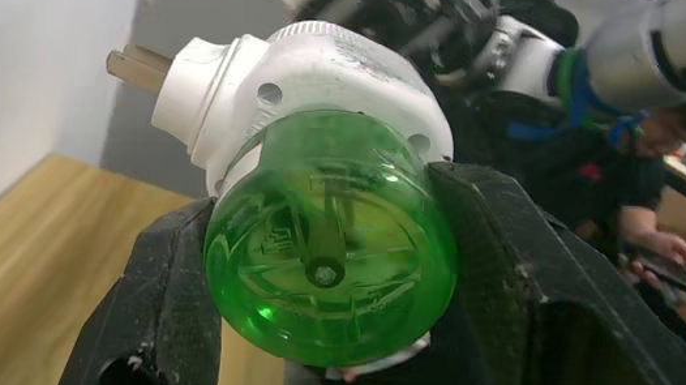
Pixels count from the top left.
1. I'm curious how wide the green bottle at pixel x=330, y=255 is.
4.1 cm
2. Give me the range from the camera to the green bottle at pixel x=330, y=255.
8.6 cm
